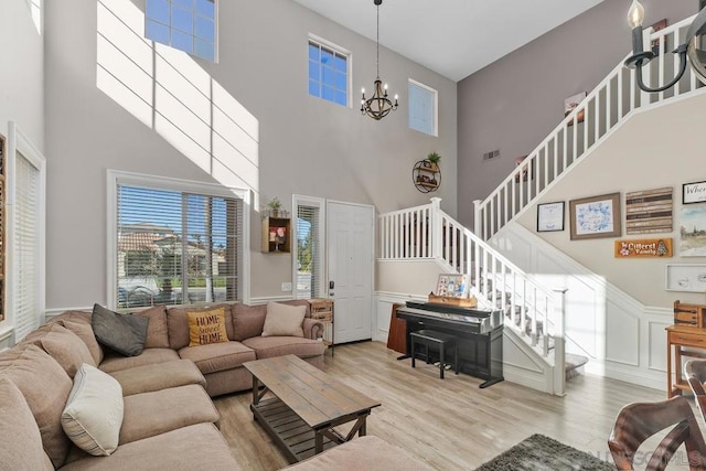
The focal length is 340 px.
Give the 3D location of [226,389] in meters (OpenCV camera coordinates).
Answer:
(-1.30, 1.59, 3.53)

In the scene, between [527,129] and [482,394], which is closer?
[482,394]

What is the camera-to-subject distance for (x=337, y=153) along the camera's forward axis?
577 centimetres

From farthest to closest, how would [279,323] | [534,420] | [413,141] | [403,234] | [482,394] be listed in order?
1. [413,141]
2. [403,234]
3. [279,323]
4. [482,394]
5. [534,420]

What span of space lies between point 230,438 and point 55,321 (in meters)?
1.88

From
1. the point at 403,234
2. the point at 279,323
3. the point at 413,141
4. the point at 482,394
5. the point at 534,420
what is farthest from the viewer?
the point at 413,141

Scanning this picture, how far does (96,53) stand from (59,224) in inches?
77.0

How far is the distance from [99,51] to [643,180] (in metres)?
6.43

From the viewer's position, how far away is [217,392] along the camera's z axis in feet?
11.4

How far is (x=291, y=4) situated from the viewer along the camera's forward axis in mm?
5324

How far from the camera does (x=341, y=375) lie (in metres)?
4.22

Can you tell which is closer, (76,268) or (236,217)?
(76,268)

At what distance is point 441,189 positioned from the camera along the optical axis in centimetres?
729

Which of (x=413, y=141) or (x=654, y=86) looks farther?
(x=413, y=141)

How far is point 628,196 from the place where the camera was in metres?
4.12

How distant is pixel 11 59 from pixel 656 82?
655 centimetres

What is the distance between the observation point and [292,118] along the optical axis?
5316 mm

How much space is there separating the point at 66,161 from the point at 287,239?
103 inches

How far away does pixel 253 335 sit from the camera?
432cm

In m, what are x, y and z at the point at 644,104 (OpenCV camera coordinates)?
(3.42, -1.54, 4.01)

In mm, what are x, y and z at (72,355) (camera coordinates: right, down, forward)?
(-1871, 801, 2281)

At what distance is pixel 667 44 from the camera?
422cm

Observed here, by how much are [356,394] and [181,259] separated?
3005 mm
